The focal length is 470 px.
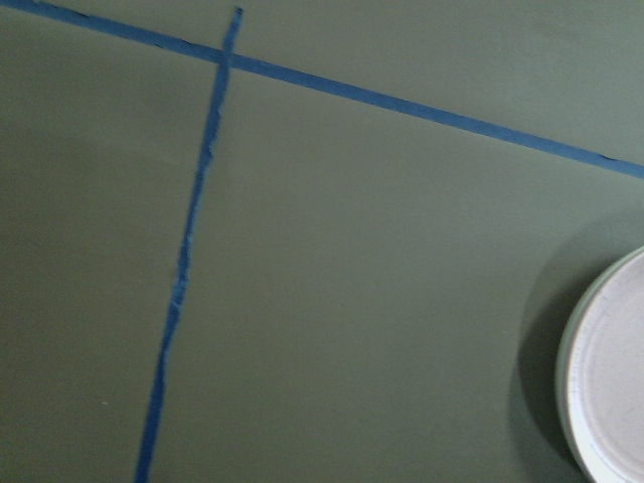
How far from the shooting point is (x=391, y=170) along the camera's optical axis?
355 millimetres

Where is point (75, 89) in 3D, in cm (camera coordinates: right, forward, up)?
(-17.4, 33.0, 11.0)

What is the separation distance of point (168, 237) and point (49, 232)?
82mm

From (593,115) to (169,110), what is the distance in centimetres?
32.7

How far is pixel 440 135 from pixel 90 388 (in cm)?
31.8

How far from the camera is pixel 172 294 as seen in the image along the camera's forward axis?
34.0 centimetres

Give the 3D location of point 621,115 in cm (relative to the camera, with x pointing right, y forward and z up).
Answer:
(23.9, 37.3, 10.3)

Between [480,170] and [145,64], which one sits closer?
[145,64]

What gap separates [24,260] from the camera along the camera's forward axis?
0.329 m

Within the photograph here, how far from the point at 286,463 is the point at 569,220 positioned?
0.946ft

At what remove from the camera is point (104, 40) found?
331 mm

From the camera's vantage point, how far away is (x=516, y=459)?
36.9 cm

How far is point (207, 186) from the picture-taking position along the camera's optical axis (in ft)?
1.119

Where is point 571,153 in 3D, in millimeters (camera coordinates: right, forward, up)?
(196, 370, 72)

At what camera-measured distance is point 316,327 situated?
1.153ft

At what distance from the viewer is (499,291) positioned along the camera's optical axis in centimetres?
36.6

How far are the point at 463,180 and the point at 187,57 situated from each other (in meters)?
0.224

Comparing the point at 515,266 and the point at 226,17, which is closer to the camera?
the point at 226,17

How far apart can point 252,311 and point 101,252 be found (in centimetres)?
11.5

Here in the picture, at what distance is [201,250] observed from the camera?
342 mm
